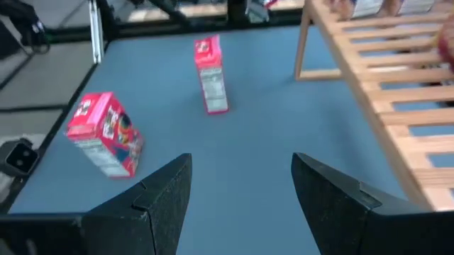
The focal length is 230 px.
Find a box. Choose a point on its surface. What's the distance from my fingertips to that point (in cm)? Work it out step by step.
Where the fingertips would meet: pixel (248, 165), depth ≈ 10.9 cm
Box: pixel (101, 131), depth ≈ 29.2 cm
Ahead = object depth − fingertip depth = 29.2 − 10.9 = 18.3 cm
Right of the fingertips ≈ -16.8 cm
Down from the fingertips ≈ -1.2 cm
Distance = √(ahead² + right² + down²) = √(18.3² + (-16.8)² + (-1.2)²) = 24.9 cm
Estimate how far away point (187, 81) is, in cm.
51.4
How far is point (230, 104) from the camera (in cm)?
45.6
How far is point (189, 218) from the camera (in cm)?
32.2
